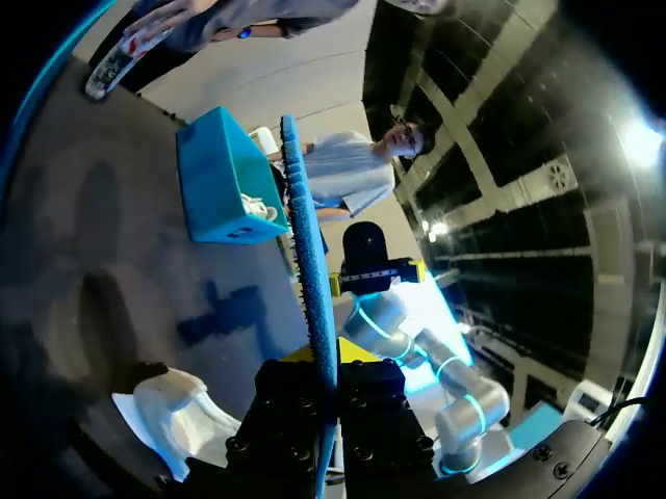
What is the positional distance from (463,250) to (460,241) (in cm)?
20.8

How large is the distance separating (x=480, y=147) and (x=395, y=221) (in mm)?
2534

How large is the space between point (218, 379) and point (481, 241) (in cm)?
485.7

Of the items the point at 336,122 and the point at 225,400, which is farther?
the point at 336,122

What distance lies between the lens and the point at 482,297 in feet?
13.657

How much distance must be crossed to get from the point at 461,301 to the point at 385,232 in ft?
13.179

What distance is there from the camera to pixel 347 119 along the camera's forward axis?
2226 mm

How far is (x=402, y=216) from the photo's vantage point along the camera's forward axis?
242.2 cm

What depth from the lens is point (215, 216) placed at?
1.258 ft

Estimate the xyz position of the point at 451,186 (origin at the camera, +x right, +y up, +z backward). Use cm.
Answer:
(264.8, 150.1, -418.1)

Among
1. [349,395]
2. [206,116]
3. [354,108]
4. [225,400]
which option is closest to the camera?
[349,395]

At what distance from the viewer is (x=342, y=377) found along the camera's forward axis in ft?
0.244

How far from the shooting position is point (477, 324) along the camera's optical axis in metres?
4.555

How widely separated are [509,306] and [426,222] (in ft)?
9.950

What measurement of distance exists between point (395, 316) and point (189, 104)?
7.186 feet

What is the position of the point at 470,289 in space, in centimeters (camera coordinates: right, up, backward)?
(340.0, -85.3, -453.7)

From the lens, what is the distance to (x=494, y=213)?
320.4cm

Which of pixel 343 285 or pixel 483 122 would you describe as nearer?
pixel 343 285

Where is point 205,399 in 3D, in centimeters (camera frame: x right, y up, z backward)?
(-13.9, -16.1, -17.5)

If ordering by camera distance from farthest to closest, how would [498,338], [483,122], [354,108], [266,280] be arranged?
1. [498,338]
2. [483,122]
3. [354,108]
4. [266,280]

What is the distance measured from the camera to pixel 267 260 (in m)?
0.834

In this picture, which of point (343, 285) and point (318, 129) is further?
point (318, 129)

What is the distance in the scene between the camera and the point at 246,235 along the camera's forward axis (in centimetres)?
54.7
